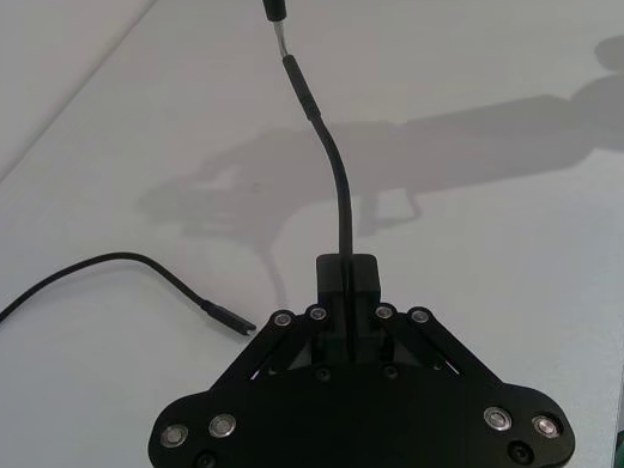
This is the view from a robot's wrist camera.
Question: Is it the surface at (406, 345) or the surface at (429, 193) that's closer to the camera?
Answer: The surface at (406, 345).

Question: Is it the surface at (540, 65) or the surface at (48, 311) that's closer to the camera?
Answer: The surface at (48, 311).

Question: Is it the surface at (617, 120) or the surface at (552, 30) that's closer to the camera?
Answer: The surface at (617, 120).

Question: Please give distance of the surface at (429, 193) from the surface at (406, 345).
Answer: 20 cm.

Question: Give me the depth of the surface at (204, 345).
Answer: 28 cm.

